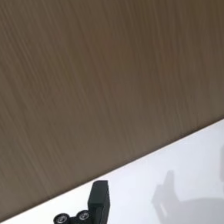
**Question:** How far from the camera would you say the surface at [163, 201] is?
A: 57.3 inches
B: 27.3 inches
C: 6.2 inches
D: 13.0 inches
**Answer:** D

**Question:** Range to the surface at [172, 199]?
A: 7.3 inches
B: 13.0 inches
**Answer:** B

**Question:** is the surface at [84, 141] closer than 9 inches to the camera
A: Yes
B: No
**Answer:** B

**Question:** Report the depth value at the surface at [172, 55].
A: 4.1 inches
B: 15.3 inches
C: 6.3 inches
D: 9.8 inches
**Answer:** B

